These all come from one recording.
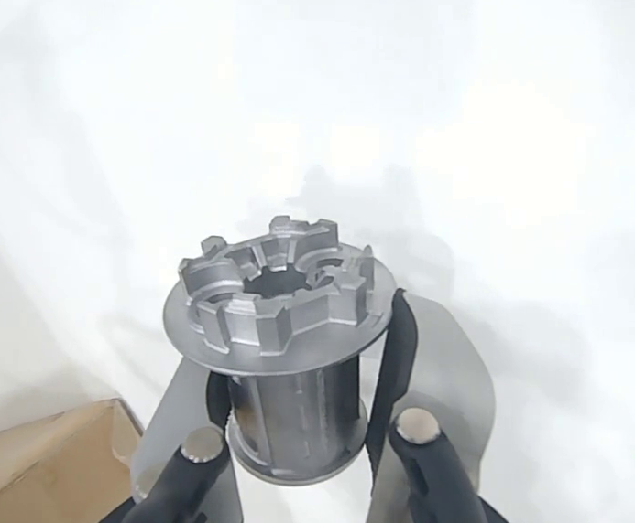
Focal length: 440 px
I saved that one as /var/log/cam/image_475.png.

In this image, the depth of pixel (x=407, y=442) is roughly 0.080 m.
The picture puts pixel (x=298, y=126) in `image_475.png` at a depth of 0.146 m.
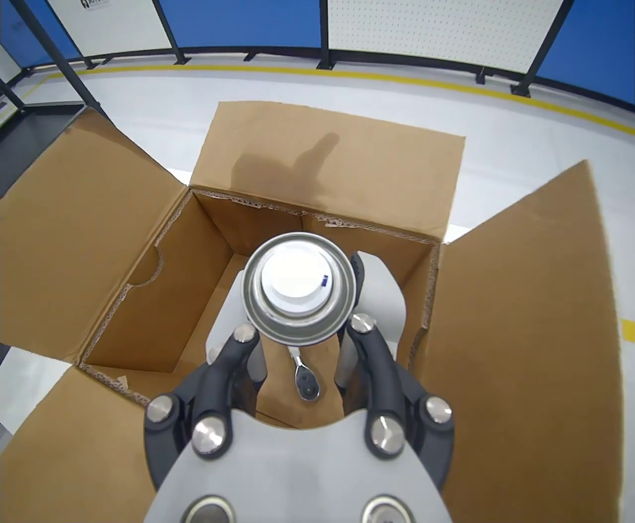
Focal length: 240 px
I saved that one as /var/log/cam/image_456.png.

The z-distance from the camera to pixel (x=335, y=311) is 0.090 m.
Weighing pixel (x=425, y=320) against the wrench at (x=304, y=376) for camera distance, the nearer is pixel (x=425, y=320).
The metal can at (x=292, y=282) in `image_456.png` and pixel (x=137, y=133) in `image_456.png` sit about 1.955 m from each other.
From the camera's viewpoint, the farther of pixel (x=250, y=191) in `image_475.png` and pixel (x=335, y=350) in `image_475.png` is pixel (x=250, y=191) in `image_475.png`.
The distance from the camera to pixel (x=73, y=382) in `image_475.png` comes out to 0.223 m.
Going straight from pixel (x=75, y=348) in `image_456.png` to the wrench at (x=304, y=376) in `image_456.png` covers 0.248 m.
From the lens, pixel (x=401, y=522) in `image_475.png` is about 0.078 m away.
